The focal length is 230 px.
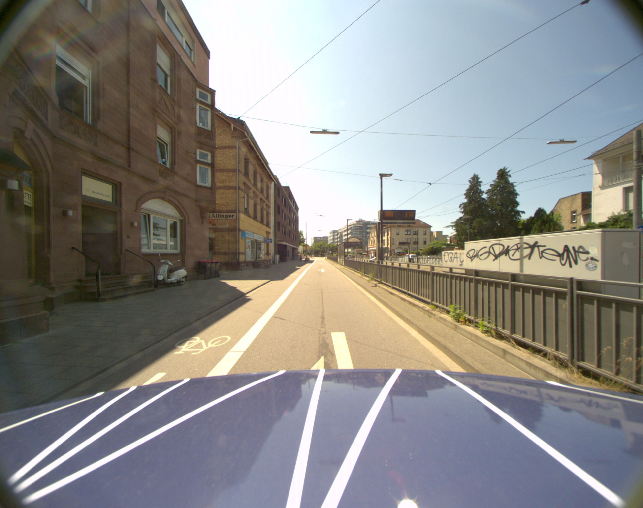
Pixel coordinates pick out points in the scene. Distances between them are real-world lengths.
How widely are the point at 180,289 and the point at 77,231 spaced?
4157 millimetres

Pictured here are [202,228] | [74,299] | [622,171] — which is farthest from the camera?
[622,171]

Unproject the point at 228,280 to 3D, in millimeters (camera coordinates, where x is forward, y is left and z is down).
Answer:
(13490, 5638, 1456)

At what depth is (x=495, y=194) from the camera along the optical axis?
4019cm

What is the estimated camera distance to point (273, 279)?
15403 mm

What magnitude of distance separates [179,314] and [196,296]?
2.55 m

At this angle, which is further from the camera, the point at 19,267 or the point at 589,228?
the point at 589,228

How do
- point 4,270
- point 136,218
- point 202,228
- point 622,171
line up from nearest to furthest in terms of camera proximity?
1. point 4,270
2. point 136,218
3. point 202,228
4. point 622,171

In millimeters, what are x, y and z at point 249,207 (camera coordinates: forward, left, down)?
(22987, 7441, -4945)

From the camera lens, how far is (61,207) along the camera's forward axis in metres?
6.26

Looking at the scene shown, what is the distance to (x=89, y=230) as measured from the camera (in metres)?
8.02

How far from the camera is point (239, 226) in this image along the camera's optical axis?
798 inches

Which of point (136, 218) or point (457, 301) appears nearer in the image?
point (457, 301)

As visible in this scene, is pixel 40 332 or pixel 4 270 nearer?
pixel 4 270

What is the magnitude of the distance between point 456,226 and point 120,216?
157ft

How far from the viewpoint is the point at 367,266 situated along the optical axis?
12077mm

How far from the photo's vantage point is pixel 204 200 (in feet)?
43.2

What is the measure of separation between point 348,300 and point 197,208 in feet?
34.8

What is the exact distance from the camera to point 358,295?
8638mm

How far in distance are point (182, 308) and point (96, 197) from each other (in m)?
4.81

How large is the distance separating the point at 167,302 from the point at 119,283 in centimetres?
214

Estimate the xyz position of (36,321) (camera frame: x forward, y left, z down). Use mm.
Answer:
(4002, 5073, 1149)

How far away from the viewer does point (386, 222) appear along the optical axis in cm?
1024
